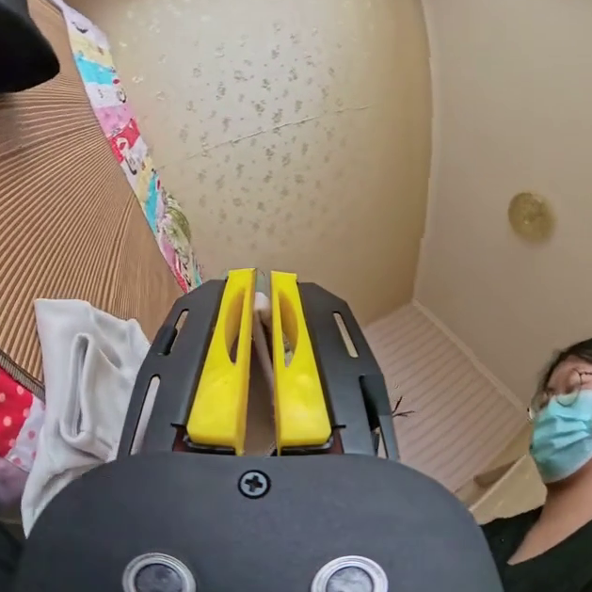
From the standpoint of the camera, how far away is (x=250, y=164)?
1994mm

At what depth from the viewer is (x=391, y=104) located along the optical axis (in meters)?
2.107

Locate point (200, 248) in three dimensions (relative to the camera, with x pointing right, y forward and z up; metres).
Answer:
(-0.857, 2.255, 0.428)

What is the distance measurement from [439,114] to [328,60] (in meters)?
1.454

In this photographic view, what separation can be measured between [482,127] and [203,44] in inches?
101.77

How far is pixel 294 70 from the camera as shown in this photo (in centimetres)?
161.9

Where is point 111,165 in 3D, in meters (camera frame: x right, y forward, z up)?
(-0.674, 0.754, 0.480)

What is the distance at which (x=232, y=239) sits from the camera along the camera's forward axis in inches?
92.43

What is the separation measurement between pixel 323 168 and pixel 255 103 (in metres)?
0.869

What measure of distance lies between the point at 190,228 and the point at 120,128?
1.122 m

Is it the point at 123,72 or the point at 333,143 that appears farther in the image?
the point at 333,143

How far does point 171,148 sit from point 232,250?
1072mm

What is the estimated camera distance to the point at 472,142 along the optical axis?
2.137 meters

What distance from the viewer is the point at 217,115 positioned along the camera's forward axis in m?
1.637

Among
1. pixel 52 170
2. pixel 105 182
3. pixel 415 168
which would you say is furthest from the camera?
pixel 415 168

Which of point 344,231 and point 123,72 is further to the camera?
point 344,231

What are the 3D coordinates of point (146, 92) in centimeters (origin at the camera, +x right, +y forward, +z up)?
(-100.7, 131.1, 140.7)

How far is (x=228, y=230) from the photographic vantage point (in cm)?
227.9

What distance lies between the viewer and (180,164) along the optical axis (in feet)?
5.727

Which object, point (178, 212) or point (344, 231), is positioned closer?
point (178, 212)

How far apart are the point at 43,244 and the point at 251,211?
209.3 cm

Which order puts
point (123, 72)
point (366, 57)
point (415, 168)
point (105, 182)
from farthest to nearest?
point (415, 168)
point (366, 57)
point (123, 72)
point (105, 182)

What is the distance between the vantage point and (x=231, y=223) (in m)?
2.250
